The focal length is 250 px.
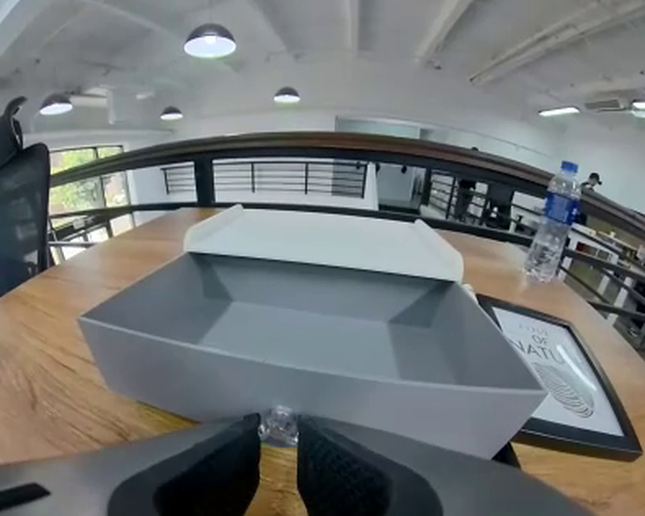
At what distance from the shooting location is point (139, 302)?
141 millimetres

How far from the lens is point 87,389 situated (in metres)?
0.12

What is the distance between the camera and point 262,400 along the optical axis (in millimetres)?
105

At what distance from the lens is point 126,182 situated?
4982mm

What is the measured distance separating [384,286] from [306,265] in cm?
7.3

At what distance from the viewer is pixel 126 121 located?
12.697 feet

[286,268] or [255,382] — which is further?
[286,268]

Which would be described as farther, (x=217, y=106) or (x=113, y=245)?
(x=217, y=106)

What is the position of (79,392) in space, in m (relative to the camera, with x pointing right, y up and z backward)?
(-0.180, -0.095, -0.111)

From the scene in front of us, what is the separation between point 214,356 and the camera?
102 millimetres

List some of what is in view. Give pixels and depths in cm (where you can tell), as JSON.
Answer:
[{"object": "small clear knob", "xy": [276, 423]}, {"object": "drawer", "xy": [315, 335], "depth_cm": 19.5}]

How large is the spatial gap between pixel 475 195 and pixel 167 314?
456.4 cm

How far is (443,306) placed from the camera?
212mm

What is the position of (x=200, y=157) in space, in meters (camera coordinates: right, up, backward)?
(-0.409, 0.361, -0.772)

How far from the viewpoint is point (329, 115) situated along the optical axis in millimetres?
5275

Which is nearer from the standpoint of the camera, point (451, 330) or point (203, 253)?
point (451, 330)

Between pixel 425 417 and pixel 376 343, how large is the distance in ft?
0.29

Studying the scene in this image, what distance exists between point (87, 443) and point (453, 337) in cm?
26.7
